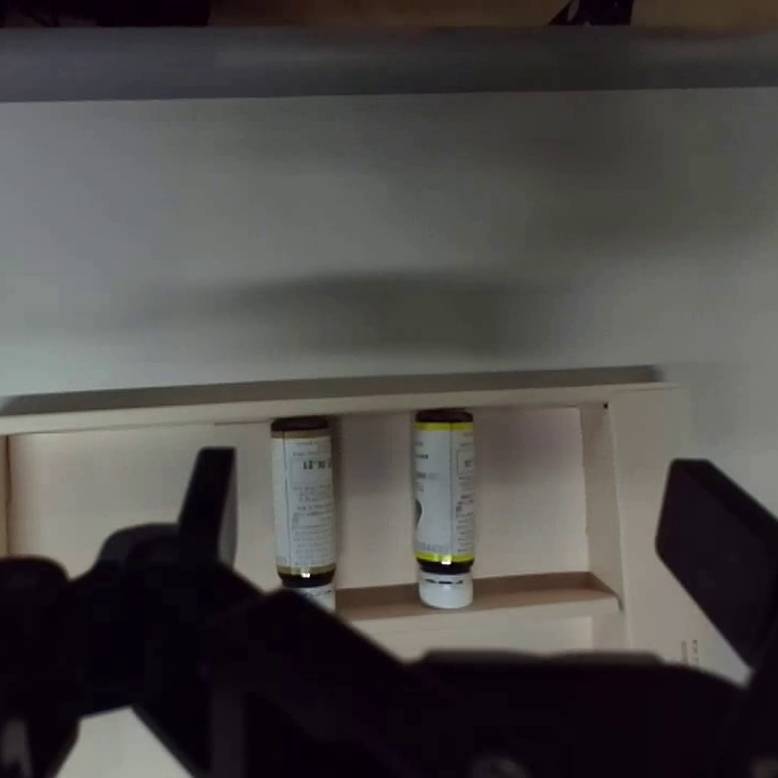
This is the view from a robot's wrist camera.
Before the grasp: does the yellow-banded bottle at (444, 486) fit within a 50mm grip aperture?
Yes.
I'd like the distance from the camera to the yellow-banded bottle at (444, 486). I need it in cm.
32.0cm.
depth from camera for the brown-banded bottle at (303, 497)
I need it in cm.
30.8cm.
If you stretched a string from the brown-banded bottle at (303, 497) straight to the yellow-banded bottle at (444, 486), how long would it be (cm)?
5.8cm.
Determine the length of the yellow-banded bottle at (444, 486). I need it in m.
0.081m.
